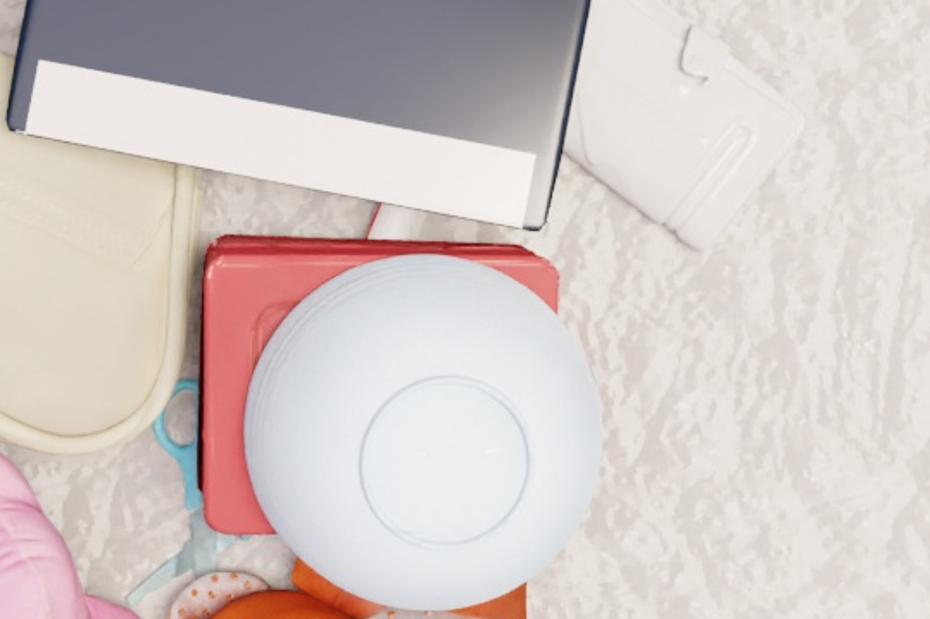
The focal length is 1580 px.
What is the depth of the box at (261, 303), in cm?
70.6
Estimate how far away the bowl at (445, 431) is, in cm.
62.9
